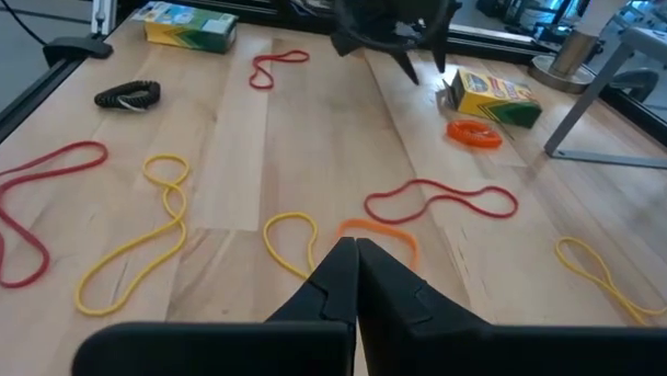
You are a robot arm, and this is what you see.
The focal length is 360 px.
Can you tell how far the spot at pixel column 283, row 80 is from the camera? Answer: 41.9 cm.
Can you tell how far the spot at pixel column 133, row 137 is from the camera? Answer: 29.3 cm.
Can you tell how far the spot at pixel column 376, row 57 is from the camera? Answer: 53.2 cm.
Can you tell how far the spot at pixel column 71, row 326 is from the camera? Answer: 17.6 cm.
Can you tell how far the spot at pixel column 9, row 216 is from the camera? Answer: 21.6 cm.
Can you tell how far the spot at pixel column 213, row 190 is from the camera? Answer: 26.5 cm.
